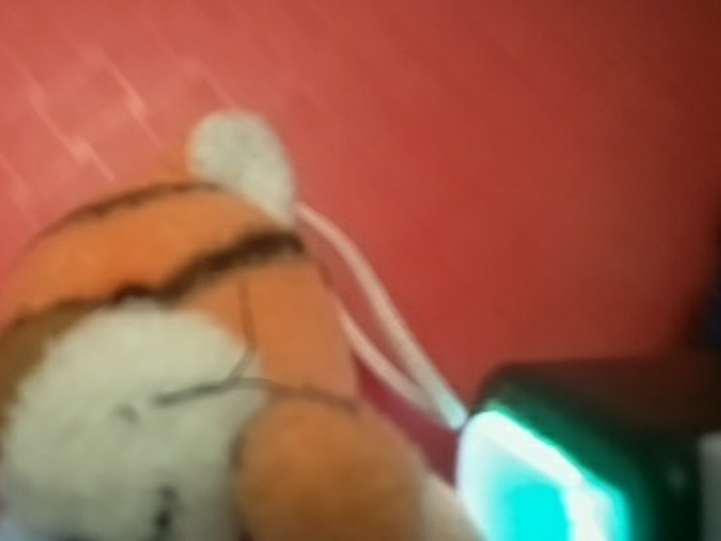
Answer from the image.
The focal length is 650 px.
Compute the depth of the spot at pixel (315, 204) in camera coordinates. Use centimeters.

7.5 cm

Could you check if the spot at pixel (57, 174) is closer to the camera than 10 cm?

yes

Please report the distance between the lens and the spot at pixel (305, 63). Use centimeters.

7.7 cm

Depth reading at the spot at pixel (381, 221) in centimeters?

7.7 cm

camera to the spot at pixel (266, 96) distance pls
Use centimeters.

7.5 cm

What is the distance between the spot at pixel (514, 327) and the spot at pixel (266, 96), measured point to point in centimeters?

4.0 cm

